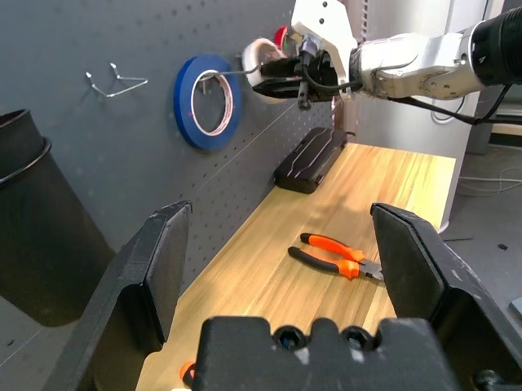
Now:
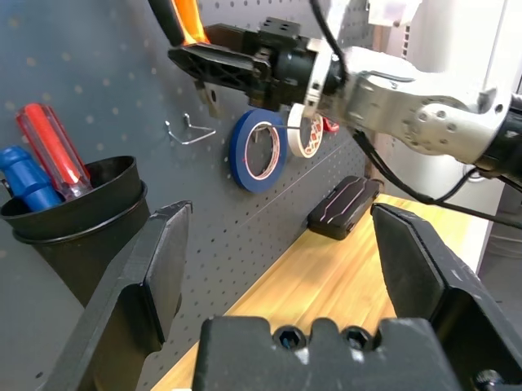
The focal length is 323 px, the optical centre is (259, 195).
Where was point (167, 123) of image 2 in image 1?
[88, 75]
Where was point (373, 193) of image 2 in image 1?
[341, 142]
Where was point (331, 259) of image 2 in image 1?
[301, 213]
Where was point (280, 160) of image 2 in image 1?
[235, 113]
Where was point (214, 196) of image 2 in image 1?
[163, 157]
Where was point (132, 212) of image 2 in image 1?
[31, 169]
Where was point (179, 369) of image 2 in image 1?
hidden
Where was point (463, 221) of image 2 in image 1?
[431, 162]
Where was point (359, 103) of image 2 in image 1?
moved
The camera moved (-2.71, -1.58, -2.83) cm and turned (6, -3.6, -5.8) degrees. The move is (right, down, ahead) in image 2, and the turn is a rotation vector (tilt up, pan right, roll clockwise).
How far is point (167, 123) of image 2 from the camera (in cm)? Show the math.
Same point in image 1: (88, 75)
Lens distortion: small
With the camera's turn undone = (88, 75) rotated by (-6, 3.6, 5.8) degrees = (129, 101)
Parallax in x = 129 − 167 = -38 px
Pixels from centre = 129 − 259 = -130 px
Depth = (focal length × move right − pixels from centre × move ahead) ÷ parallax = (323 × (-2.71) − (-130) × (-2.83)) ÷ (-38) = (-875.33 − 367.9) ÷ (-38) = -1243.23 ÷ (-38) = 32.7 cm
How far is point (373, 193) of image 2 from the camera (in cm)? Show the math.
Same point in image 1: (341, 142)
Lens distortion: small
With the camera's turn undone = (341, 142) rotated by (-6, 3.6, 5.8) degrees = (365, 185)
Parallax in x = 365 − 373 = -8 px, too small to triangulate
Depth ≈ 69.8 cm
